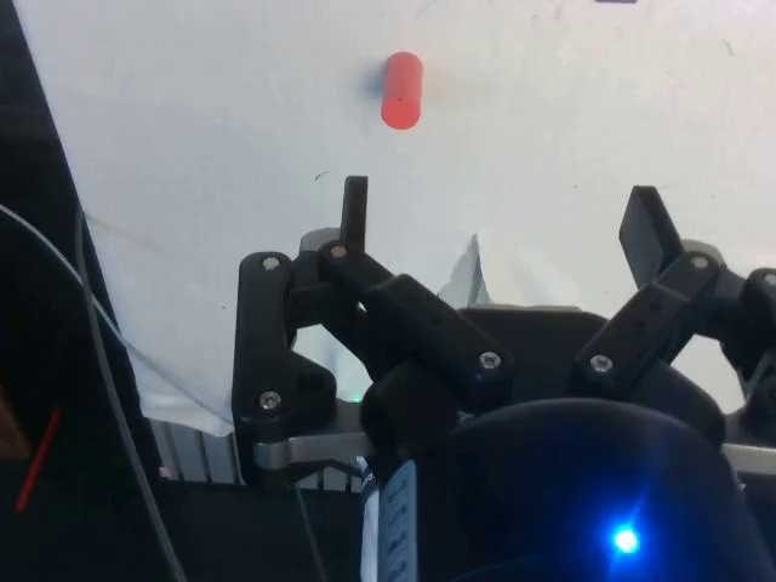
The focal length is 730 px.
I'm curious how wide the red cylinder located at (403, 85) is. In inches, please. 1.1 inches.
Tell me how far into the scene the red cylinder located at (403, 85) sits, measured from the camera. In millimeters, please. 534 millimeters.
